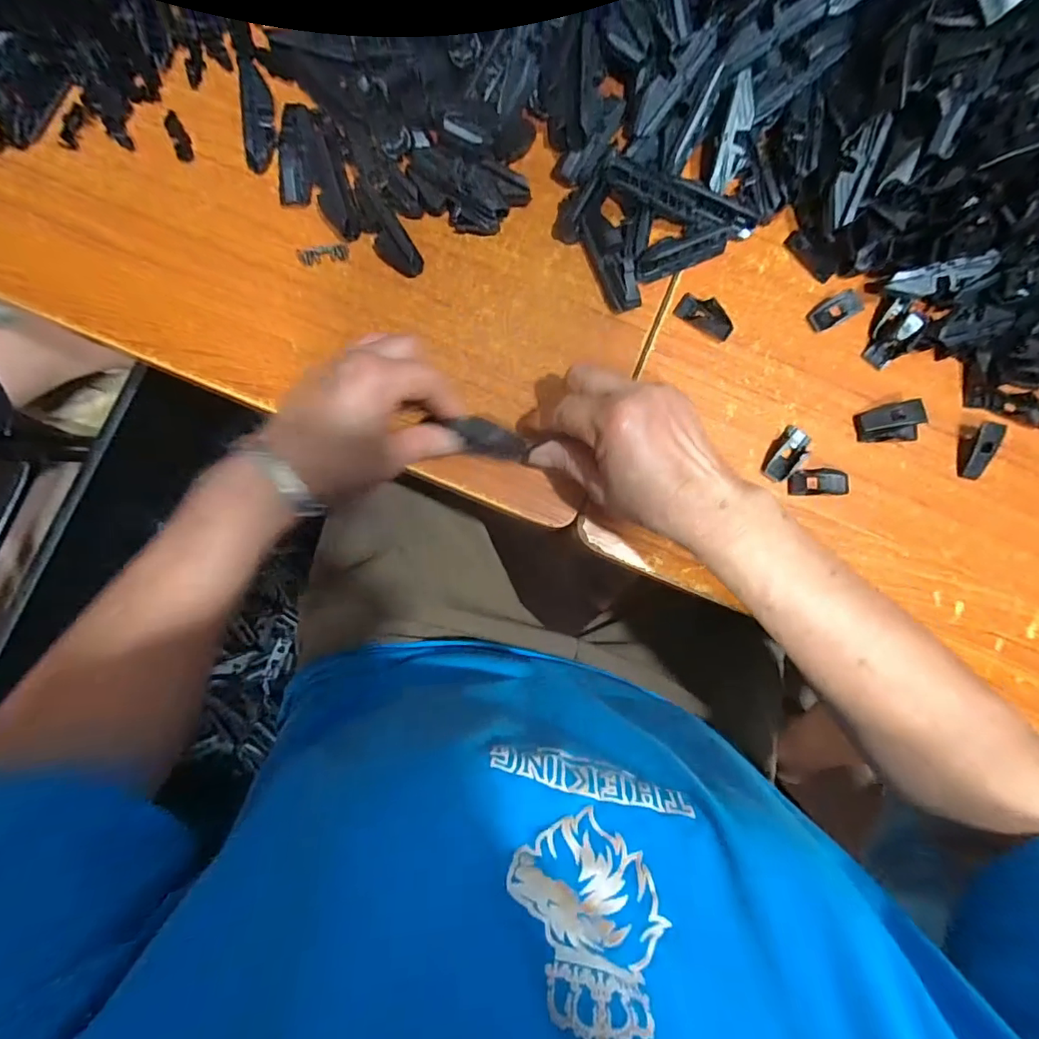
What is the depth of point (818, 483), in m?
0.367
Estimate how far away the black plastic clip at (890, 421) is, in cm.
37.2
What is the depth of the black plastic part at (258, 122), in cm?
36.9
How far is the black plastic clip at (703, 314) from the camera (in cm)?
37.9
